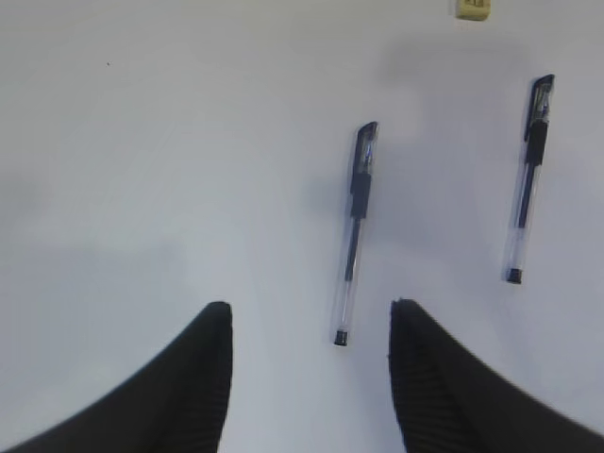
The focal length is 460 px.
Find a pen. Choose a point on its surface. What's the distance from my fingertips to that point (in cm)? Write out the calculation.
Where the fingertips would meet: at (311, 333), depth ≈ 12.0 cm
Pen: at (538, 118), depth ≈ 32.4 cm
Forward = object depth − fingertip depth = 32.4 − 12.0 = 20.4 cm
Right of the fingertips ≈ 16.1 cm
Down from the fingertips ≈ -9.6 cm
Distance = √(forward² + right² + down²) = √(20.4² + 16.1² + (-9.6)²) = 27.7 cm
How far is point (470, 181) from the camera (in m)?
0.320
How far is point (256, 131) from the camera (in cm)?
32.6
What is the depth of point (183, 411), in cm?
7.9
